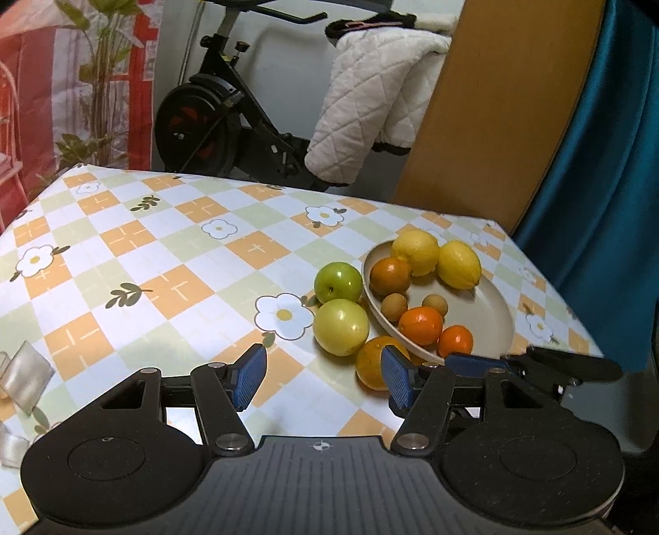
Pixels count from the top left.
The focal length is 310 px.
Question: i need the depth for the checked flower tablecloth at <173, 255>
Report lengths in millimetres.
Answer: Roughly 305 mm

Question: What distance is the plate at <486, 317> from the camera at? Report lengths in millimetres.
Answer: Roughly 342 mm

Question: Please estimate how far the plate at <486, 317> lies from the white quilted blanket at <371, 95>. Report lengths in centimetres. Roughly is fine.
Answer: Roughly 63 cm

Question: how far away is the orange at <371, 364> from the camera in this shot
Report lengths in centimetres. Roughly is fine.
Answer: Roughly 23 cm

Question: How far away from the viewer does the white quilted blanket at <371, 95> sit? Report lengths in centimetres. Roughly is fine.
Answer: Roughly 69 cm

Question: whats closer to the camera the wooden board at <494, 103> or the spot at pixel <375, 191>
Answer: The wooden board at <494, 103>

